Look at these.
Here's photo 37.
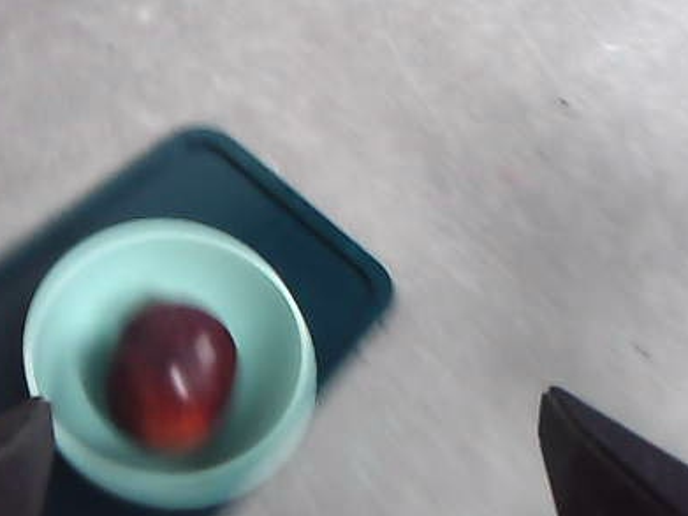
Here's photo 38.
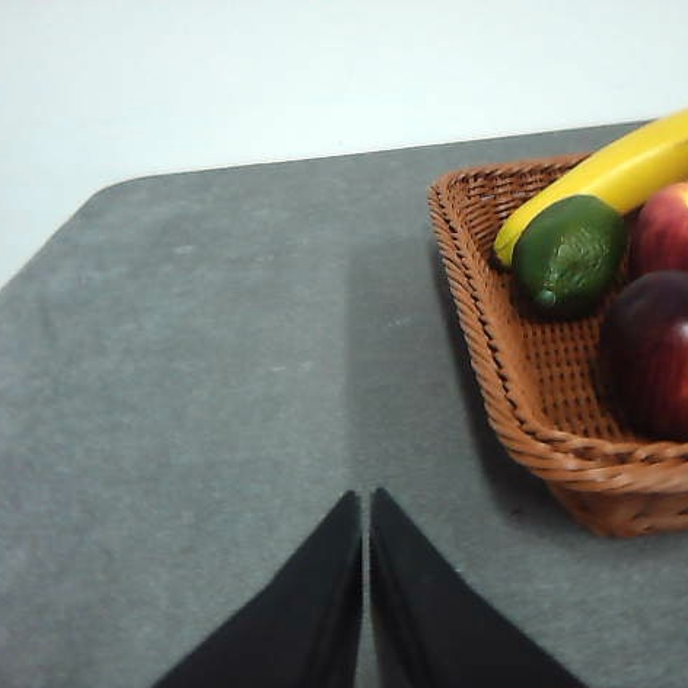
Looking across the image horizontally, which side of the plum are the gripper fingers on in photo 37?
right

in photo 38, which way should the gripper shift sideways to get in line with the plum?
right

